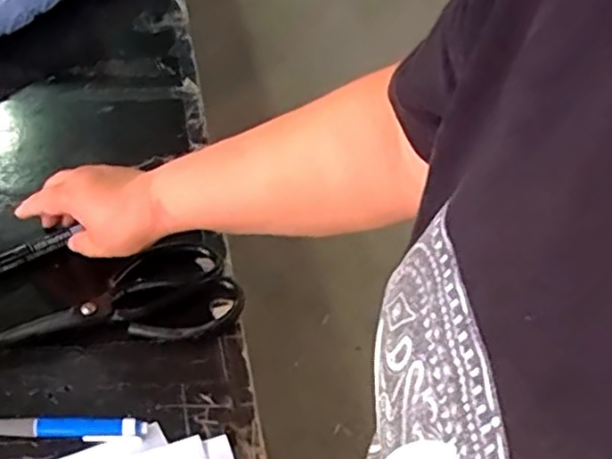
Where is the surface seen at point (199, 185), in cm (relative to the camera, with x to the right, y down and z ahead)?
(-8.1, -3.2, 50.3)

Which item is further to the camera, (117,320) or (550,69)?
(117,320)

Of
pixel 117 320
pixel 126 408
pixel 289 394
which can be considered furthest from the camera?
pixel 289 394

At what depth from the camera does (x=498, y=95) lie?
276mm

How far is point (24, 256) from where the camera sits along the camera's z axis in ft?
1.847

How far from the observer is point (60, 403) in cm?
47.4

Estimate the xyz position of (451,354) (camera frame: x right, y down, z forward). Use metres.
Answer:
(0.048, 0.044, 0.247)

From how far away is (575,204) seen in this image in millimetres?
227

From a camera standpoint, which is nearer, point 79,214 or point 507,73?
point 507,73

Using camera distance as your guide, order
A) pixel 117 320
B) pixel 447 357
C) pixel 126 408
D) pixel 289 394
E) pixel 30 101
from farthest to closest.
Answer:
pixel 289 394, pixel 30 101, pixel 117 320, pixel 126 408, pixel 447 357

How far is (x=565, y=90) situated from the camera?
243 mm

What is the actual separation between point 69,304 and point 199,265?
0.390ft

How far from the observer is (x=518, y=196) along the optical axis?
251mm

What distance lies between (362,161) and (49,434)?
0.928 ft

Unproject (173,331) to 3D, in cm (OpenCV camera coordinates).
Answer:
(-10.8, 8.2, 53.3)

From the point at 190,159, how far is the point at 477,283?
318mm

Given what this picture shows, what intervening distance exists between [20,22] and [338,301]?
982mm

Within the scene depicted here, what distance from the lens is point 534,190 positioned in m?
0.244

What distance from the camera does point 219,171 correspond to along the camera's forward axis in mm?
500

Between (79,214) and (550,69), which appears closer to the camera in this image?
(550,69)

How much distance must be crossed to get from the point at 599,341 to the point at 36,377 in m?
0.409

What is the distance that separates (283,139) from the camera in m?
0.488

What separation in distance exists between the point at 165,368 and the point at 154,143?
301mm
